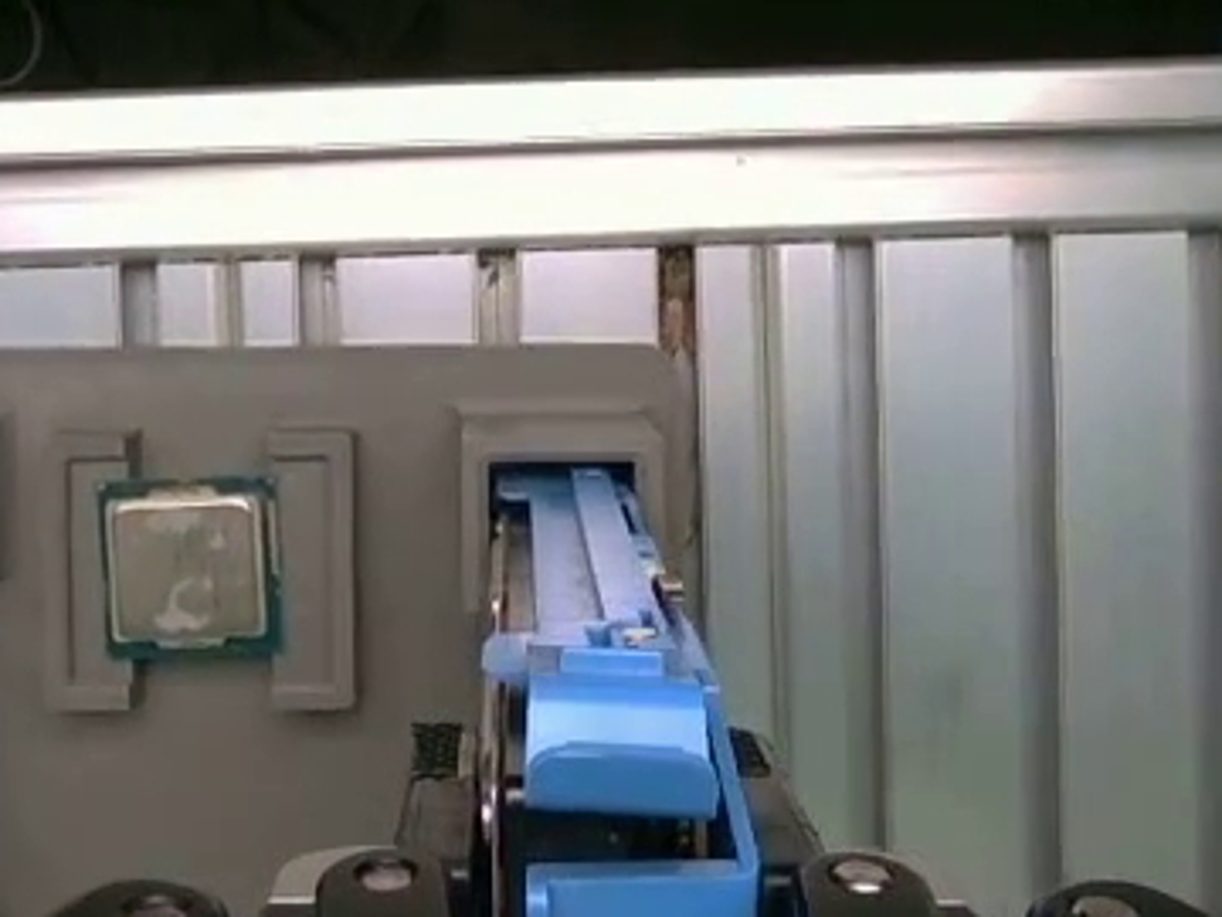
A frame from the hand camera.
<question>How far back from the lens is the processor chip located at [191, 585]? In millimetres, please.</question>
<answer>280</answer>
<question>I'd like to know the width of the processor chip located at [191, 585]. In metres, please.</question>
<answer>0.03</answer>
